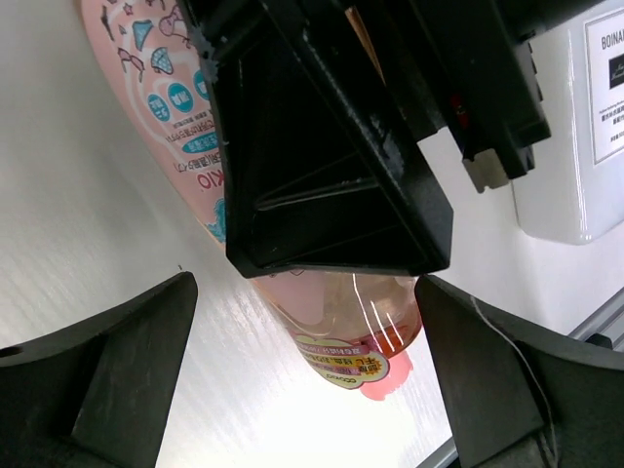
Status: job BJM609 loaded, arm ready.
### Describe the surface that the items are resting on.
A smooth white surface

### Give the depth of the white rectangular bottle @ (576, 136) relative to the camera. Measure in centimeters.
Approximately 20.0 centimetres.

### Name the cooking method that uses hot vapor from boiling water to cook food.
Steaming

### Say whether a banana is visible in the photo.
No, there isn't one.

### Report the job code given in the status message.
The job code is BJM609.

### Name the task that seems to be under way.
Picking up or moving a bottle

